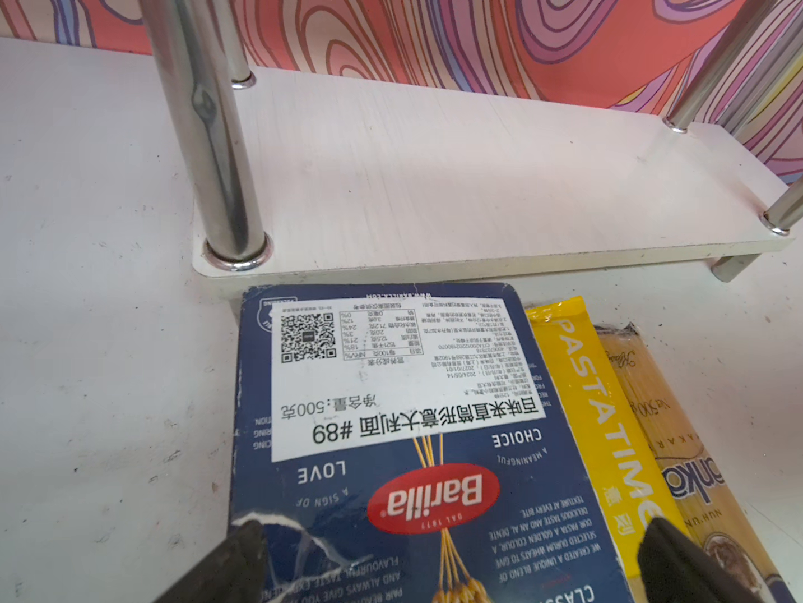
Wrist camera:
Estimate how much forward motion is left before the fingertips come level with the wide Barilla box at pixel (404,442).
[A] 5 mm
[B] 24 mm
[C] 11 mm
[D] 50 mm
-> D
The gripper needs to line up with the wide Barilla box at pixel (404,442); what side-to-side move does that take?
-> Left 18 mm.
